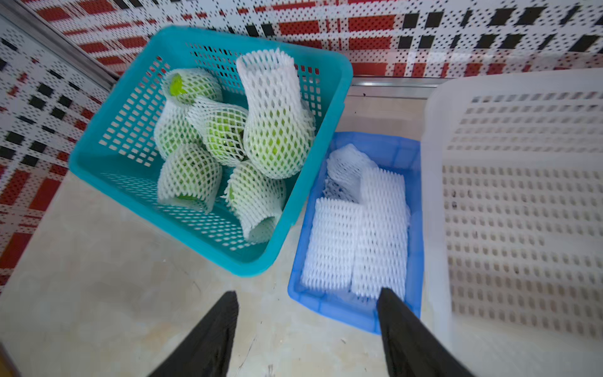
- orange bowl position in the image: no orange bowl visible
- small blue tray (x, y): 325,308
